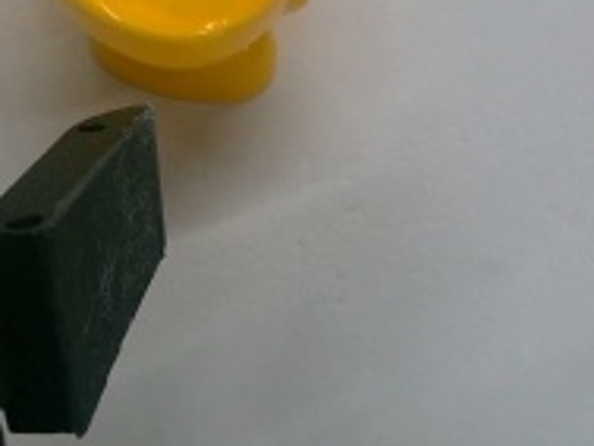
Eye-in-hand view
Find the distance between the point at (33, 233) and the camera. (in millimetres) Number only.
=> 74
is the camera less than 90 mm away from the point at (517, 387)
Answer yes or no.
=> no
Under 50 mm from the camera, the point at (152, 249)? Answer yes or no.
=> no
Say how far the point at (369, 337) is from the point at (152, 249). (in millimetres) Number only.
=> 72
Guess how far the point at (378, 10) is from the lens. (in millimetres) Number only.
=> 205
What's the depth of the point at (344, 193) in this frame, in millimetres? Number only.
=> 179
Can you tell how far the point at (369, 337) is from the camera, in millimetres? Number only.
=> 165
